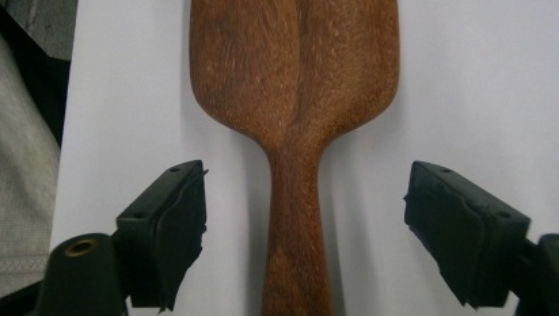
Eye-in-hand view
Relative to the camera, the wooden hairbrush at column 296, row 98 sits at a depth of 10 centimetres.
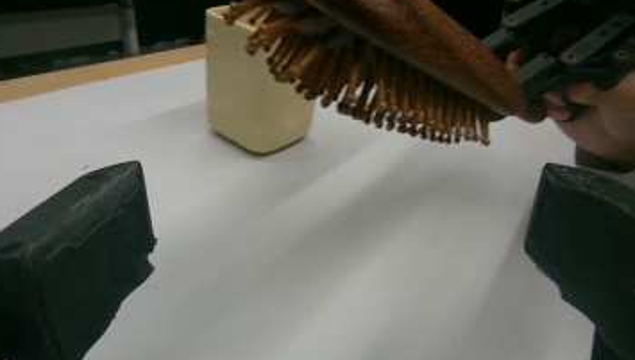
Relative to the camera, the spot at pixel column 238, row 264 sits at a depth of 25 centimetres.
